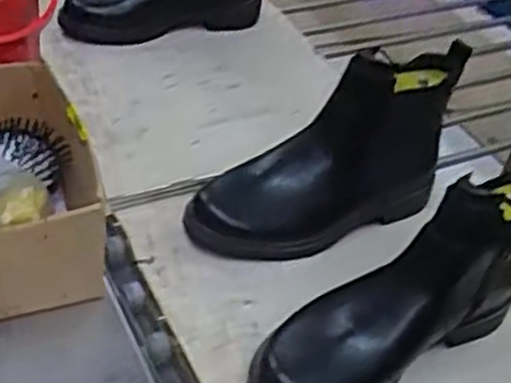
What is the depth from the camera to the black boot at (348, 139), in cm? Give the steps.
Opposite edges: (225, 257), (467, 45)
True size across the line of sight ≈ 29.5 cm
Size in the image = √((467 − 225)² + (257 − 45)²) = 322 px
Focal length ≈ 790 px
Depth = focal length × true size / size in the image = 790 × 29.5 / 322 = 72.4 cm
